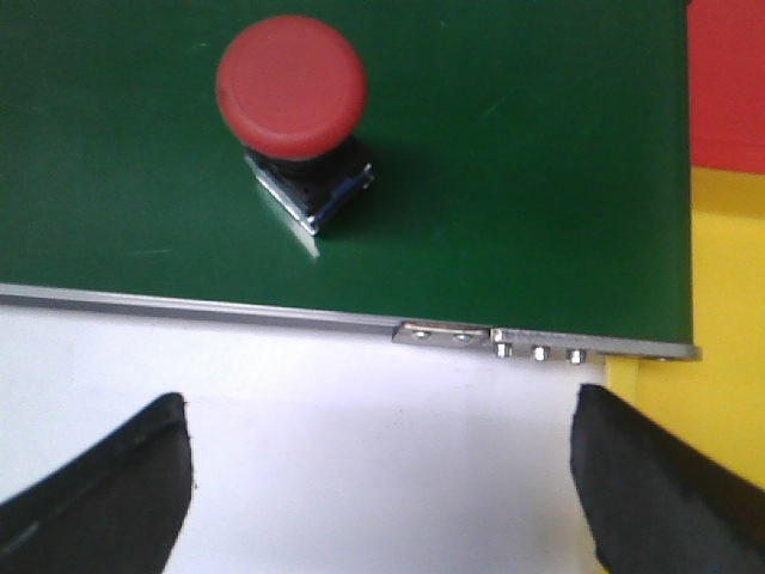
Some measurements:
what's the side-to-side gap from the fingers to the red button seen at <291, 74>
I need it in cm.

Close to 2.6 cm left.

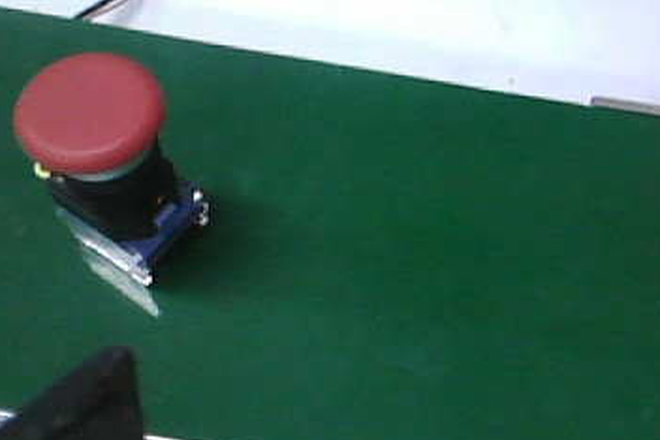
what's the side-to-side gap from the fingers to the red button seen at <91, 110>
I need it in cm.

Close to 9.6 cm left.

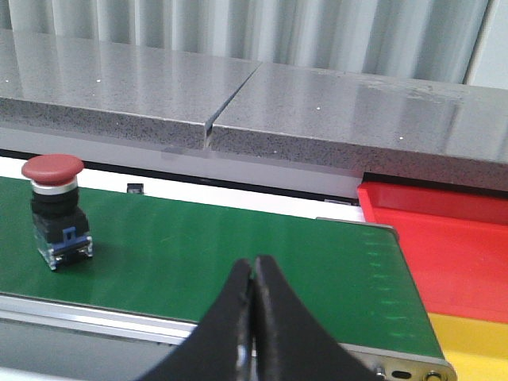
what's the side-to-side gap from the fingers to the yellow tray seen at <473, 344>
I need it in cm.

Close to 18.0 cm right.

